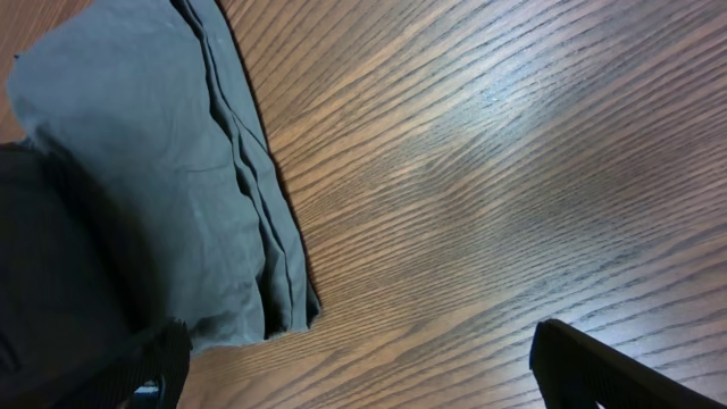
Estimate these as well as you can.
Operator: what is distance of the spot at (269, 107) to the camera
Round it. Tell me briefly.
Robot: From the viewpoint of this photo, the spot at (269, 107) is 26 cm away.
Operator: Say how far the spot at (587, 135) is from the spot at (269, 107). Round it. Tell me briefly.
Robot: The spot at (269, 107) lies at a distance from the spot at (587, 135) of about 20 cm.
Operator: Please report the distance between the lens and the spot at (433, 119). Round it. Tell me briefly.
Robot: The camera sees the spot at (433, 119) at a depth of 22 cm.
